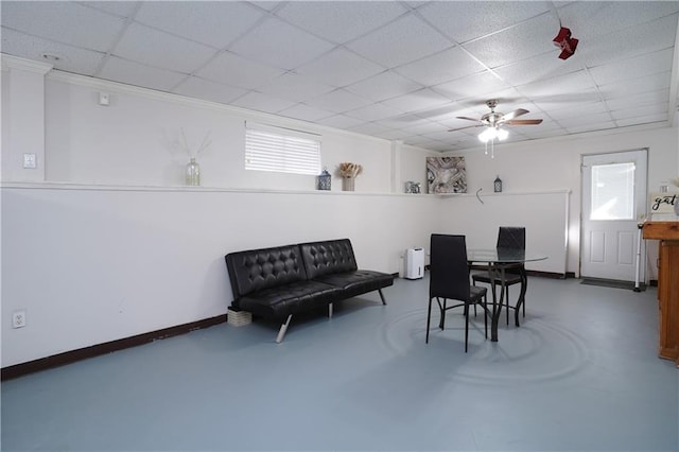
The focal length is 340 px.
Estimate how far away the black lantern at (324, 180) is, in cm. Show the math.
Edges: (324, 167), (324, 190)
Actual size ≈ 34.4 cm
Size in pixels = 190 − 167 = 23 px
Depth = focal length × actual size / size in pixels = 340 × 34.4 / 23 = 508.5 cm
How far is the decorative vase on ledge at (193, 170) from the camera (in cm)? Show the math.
Edges: (192, 157), (192, 186)
Actual size ≈ 31.3 cm
Size in pixels = 186 − 157 = 29 px
Depth = focal length × actual size / size in pixels = 340 × 31.3 / 29 = 367.0 cm
